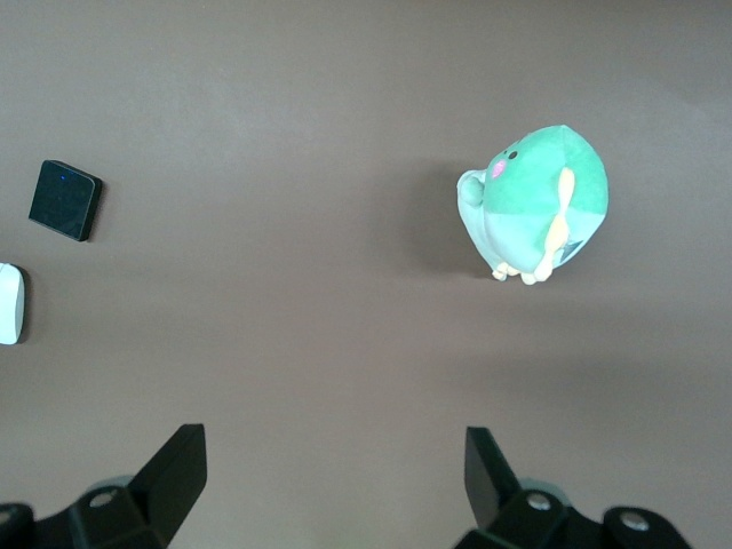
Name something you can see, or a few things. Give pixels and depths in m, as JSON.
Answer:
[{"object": "phone", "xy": [65, 199], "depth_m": 0.555}, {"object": "mouse", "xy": [9, 303], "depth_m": 0.570}]

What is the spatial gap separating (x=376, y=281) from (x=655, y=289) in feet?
1.115

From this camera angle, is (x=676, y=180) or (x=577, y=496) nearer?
(x=676, y=180)

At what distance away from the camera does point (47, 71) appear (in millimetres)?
545

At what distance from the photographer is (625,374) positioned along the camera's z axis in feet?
1.808

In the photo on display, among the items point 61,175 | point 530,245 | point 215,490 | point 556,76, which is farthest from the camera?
point 215,490

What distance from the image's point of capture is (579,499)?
57.8 centimetres

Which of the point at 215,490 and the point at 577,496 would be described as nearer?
the point at 577,496

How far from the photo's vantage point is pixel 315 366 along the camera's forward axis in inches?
22.81

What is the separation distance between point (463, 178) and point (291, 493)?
47.8 cm

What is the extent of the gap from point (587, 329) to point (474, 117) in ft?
0.967

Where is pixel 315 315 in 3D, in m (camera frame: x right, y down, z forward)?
(-0.069, 0.050, 0.569)

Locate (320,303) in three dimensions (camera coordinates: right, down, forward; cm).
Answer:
(-6.1, 3.5, 56.6)

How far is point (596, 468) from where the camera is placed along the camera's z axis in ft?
1.877

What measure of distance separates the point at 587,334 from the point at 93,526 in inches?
22.06

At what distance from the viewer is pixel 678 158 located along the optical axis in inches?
20.02

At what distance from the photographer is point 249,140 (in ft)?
1.772

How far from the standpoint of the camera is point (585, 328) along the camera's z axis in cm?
54.7
